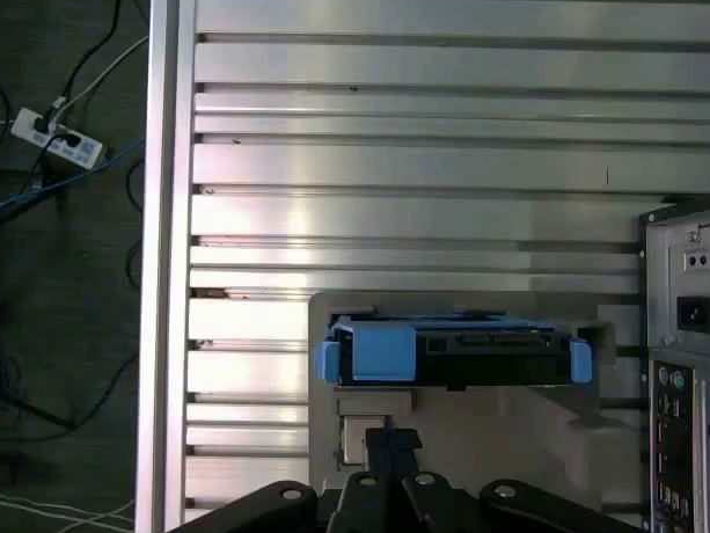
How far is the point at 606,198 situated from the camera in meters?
0.353

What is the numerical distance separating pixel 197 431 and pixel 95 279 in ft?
3.298

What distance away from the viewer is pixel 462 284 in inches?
13.74

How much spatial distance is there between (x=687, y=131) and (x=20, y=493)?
153.6 centimetres

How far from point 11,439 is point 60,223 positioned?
1.861 feet

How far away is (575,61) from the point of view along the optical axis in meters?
0.358

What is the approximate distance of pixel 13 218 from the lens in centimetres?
114.5

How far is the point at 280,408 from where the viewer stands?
34.7 centimetres

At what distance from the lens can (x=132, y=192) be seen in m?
1.199

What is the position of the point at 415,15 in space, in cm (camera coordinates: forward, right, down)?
(36.1, 4.7, -19.7)

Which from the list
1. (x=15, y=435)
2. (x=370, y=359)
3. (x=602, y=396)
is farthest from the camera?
(x=15, y=435)

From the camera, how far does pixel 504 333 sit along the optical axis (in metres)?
0.198

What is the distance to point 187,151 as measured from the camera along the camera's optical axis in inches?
14.01

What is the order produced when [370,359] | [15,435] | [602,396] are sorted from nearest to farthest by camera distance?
1. [370,359]
2. [602,396]
3. [15,435]

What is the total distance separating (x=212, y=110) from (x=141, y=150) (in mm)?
973

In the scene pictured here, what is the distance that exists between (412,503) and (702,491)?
286 mm

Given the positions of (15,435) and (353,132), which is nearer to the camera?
(353,132)

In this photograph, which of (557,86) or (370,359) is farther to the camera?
(557,86)

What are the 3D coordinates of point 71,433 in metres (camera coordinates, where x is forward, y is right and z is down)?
(1.167, -0.729, 0.430)

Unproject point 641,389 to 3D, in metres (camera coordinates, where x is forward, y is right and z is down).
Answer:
(0.344, 0.218, 0.094)

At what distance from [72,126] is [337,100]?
1.142 metres

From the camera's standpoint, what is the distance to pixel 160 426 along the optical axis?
1.144 ft

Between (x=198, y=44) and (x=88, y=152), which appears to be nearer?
(x=198, y=44)
